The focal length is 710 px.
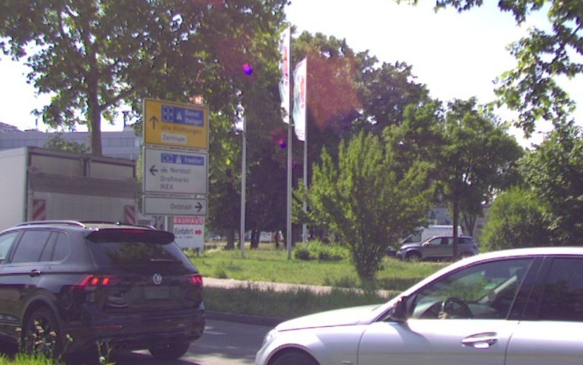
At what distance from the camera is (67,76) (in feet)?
72.8

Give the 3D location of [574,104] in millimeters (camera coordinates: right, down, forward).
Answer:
(5894, -1574, 14617)

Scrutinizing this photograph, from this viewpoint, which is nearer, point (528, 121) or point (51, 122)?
point (528, 121)

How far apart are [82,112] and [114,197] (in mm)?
11298

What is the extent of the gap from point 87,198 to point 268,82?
25.4ft

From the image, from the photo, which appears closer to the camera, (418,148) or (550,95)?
(550,95)

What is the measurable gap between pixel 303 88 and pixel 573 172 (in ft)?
84.4

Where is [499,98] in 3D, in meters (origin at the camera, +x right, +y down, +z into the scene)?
(4.51, -1.76, 15.22)

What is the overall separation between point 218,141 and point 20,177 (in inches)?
332

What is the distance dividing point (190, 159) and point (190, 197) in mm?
972

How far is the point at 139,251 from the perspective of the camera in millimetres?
7829

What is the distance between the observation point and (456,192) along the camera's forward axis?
28.0 m

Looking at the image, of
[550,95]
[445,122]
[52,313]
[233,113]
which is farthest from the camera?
[445,122]

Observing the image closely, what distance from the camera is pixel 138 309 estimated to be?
7.53 metres

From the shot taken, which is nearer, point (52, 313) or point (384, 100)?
point (52, 313)

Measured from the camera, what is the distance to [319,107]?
58031 millimetres

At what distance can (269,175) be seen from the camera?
6195cm

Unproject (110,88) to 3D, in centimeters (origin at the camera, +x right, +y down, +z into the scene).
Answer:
(-595, -297, 2354)

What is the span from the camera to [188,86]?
72.6ft

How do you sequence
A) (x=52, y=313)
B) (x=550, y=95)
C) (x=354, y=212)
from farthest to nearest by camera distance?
(x=354, y=212) > (x=550, y=95) > (x=52, y=313)

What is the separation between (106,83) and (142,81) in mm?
2065

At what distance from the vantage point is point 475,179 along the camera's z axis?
33372 mm

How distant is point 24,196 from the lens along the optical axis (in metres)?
14.0
